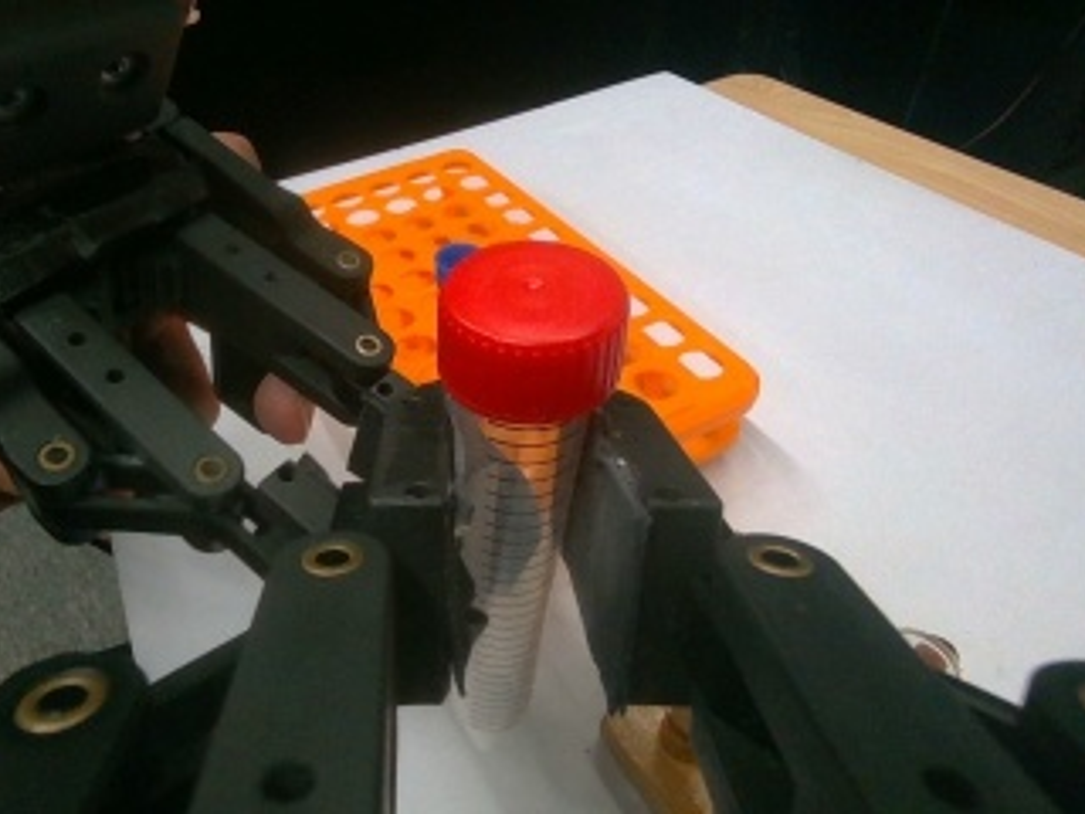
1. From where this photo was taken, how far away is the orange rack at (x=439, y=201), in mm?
393 mm
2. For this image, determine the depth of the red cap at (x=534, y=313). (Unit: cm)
6.6 cm
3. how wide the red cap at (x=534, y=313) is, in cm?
1.7 cm
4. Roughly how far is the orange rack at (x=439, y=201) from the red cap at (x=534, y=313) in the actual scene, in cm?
34.2 cm
